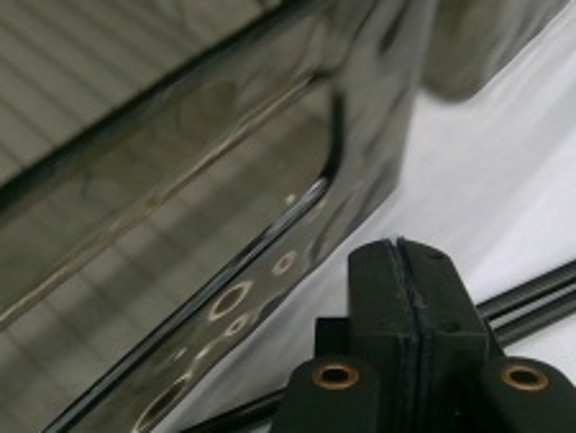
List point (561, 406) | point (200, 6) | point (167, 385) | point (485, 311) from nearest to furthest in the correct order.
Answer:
point (561, 406)
point (167, 385)
point (485, 311)
point (200, 6)

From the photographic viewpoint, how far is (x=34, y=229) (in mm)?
65

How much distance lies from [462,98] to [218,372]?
0.363ft

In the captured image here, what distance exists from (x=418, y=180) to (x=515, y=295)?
0.043 metres

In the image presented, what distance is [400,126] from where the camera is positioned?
5.24 inches

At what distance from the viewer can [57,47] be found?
0.194 metres

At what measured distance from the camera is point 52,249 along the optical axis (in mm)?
69

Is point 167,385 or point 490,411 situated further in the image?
point 167,385

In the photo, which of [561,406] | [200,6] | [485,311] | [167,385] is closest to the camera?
[561,406]

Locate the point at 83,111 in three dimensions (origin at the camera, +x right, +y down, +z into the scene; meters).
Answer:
(-0.062, -0.032, 0.178)

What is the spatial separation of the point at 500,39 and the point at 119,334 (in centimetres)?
13.3

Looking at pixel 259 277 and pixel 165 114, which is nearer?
pixel 165 114

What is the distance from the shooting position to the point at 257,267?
0.372 feet

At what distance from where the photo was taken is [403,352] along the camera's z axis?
2.87 inches

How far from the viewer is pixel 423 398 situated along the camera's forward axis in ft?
0.240

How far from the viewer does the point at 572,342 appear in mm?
130

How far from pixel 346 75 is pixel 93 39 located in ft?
0.417

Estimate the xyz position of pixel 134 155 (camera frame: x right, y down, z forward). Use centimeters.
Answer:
(-1.8, -0.7, 7.1)

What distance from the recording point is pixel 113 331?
139 mm

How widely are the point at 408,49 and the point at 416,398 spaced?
0.071 metres

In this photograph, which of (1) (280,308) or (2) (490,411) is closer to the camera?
(2) (490,411)

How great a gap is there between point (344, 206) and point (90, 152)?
77mm

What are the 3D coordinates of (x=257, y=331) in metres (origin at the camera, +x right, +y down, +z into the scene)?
(-0.007, 0.029, 0.138)
